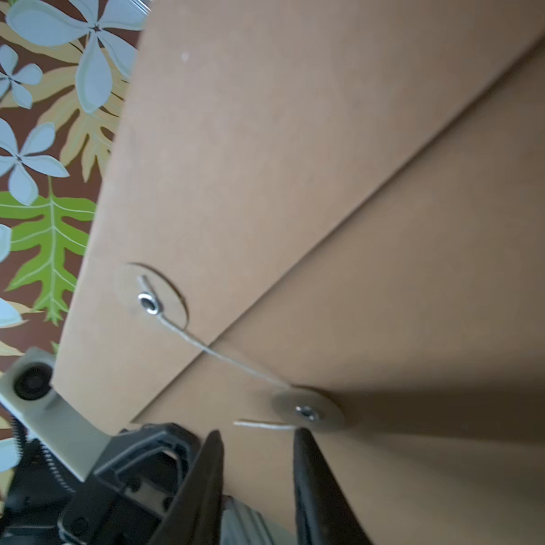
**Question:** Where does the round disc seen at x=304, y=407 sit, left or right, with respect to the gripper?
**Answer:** right

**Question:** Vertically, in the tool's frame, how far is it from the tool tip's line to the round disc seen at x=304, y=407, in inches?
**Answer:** up by 0.5 inches

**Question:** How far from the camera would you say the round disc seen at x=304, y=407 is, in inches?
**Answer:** 3.7 inches

